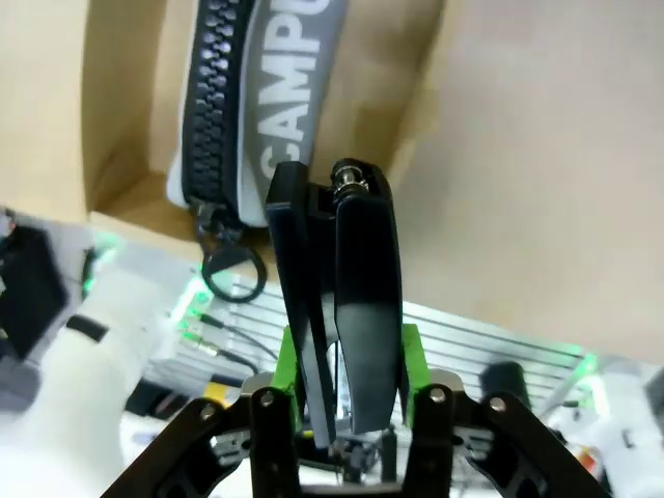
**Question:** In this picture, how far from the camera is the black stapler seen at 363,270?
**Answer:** 103 millimetres.

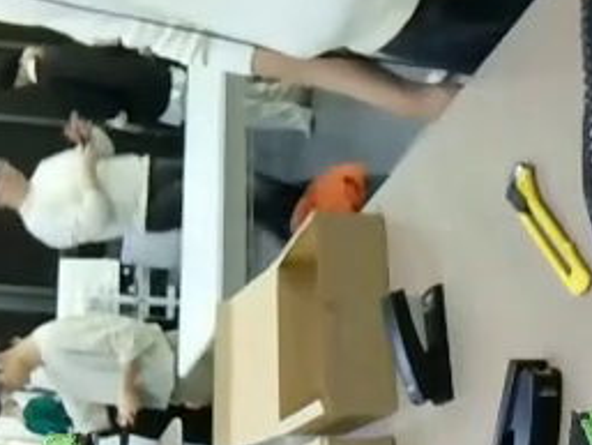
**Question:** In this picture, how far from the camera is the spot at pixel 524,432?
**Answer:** 605 millimetres.

